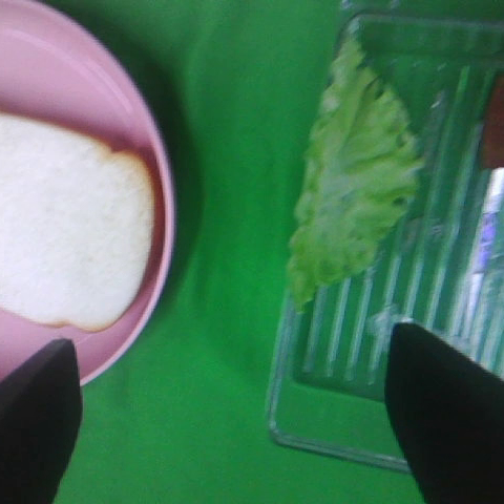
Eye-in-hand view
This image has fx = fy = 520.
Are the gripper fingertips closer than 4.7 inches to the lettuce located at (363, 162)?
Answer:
No
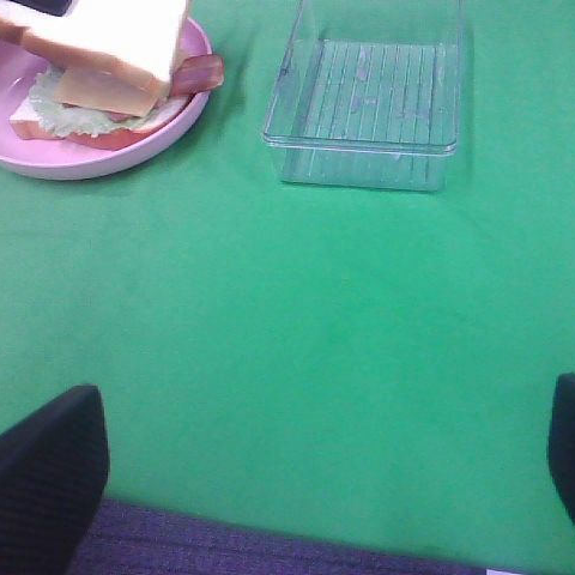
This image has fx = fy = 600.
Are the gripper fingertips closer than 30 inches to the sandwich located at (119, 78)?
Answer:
Yes
